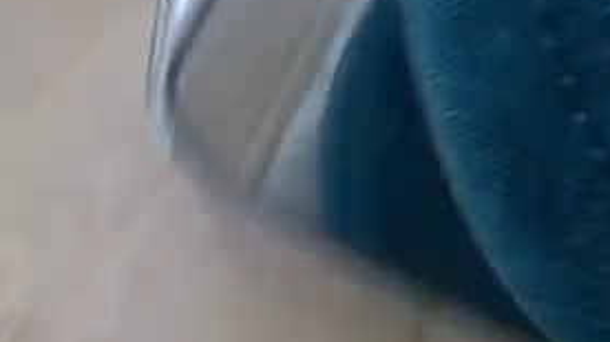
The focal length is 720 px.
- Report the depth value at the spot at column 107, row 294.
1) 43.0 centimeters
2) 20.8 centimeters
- 2
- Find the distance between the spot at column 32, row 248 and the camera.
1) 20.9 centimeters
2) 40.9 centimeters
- 1
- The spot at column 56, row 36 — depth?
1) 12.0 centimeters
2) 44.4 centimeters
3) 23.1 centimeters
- 3
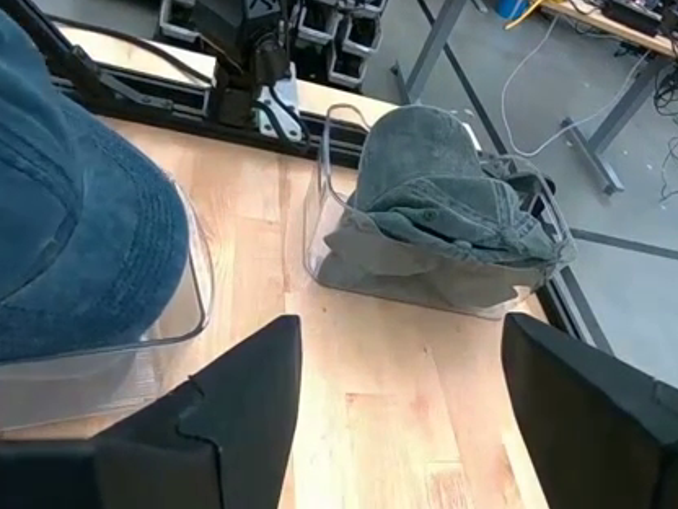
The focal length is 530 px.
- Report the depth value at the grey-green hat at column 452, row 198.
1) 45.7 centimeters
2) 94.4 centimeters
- 1
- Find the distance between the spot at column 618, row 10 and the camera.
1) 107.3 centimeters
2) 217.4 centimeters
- 2
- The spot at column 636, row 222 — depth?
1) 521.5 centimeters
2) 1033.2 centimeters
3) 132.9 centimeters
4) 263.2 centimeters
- 4
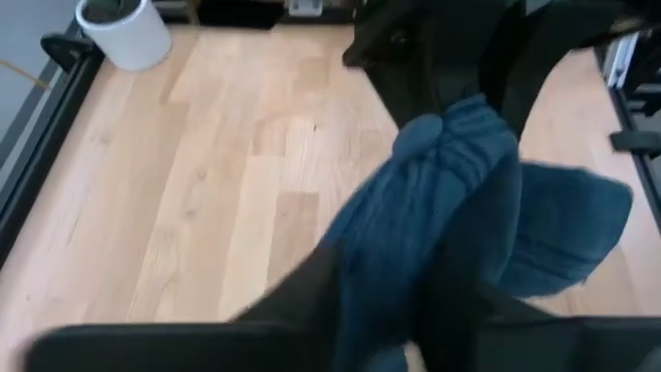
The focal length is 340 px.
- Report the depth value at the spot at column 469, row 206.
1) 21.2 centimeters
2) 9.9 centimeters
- 2
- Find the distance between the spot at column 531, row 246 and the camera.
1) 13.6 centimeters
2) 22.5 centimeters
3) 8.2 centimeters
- 1
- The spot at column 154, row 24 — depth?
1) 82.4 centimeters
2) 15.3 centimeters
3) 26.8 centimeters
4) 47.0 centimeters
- 4
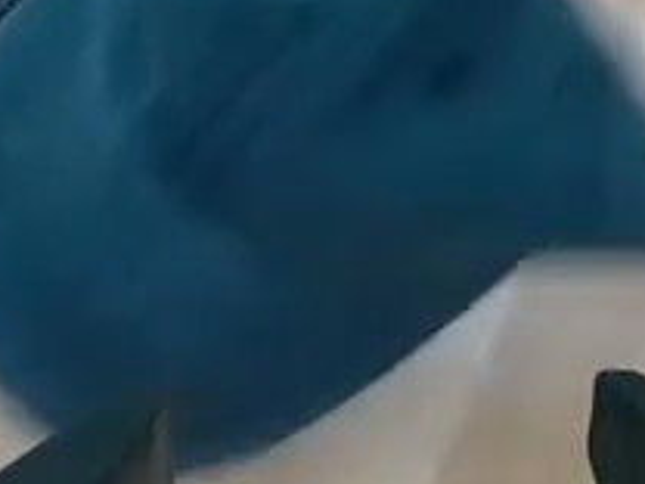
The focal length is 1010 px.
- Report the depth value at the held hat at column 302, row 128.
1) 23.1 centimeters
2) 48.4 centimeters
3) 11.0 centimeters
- 1
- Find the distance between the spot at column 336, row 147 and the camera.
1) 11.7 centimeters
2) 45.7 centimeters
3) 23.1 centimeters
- 3
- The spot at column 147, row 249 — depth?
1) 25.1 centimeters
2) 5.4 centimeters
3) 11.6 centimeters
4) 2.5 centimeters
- 1
